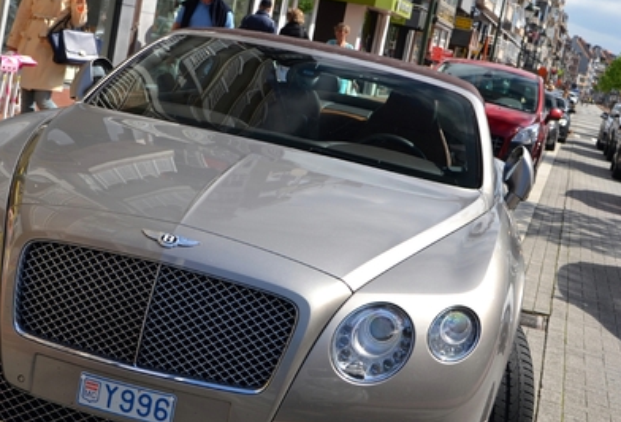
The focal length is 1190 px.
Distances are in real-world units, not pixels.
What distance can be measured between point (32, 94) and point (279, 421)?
245 inches

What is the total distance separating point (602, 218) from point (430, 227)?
489 inches

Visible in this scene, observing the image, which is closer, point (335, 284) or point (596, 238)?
point (335, 284)

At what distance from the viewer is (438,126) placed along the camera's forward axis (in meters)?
5.17

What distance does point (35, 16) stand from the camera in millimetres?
8807

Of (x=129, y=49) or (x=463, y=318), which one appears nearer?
(x=463, y=318)

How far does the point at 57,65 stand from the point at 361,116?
4.24m

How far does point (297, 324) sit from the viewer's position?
10.9 feet

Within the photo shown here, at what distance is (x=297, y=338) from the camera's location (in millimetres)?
3330

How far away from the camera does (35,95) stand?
9.03 meters

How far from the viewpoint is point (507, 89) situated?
57.0ft

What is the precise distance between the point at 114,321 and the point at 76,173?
673 millimetres

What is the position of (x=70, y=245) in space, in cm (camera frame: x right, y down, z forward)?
(-70, 10, 346)

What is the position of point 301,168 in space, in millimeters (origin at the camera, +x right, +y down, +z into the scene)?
(-33, -156, 4412)

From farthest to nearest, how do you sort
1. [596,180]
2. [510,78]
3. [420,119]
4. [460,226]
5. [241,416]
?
[596,180]
[510,78]
[420,119]
[460,226]
[241,416]

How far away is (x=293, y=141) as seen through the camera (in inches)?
191

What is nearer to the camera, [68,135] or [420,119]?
[68,135]

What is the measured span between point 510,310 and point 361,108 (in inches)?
63.8

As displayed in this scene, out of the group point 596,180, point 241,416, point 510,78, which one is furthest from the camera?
point 596,180

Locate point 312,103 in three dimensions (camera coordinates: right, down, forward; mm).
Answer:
(10, -460, 5112)

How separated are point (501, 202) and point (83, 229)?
2.16 m

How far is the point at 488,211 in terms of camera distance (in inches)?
181

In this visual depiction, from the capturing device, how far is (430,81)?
5524 mm
